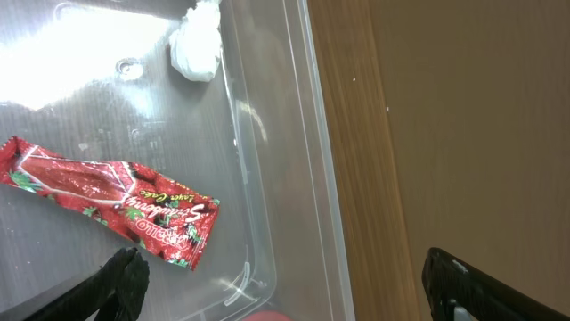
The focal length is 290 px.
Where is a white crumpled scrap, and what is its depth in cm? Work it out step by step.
Pixel: (197, 45)
Edges: (169, 41), (221, 41)
Size in pixels = 221 - 169 = 52 px
Actual size ≈ 4.2 cm
Distance from the camera = focal length * actual size / size in pixels = 290 * 4.2 / 52 = 23.4 cm
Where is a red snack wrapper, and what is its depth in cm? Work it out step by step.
Pixel: (107, 201)
Edges: (93, 217), (120, 160)
Size in pixels = sqrt((120 - 93)^2 + (217 - 160)^2) = 63 px
Actual size ≈ 4.1 cm
Distance from the camera = focal length * actual size / size in pixels = 290 * 4.1 / 63 = 18.9 cm
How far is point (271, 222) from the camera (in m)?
0.264
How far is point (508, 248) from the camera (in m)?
0.319
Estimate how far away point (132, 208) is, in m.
0.197
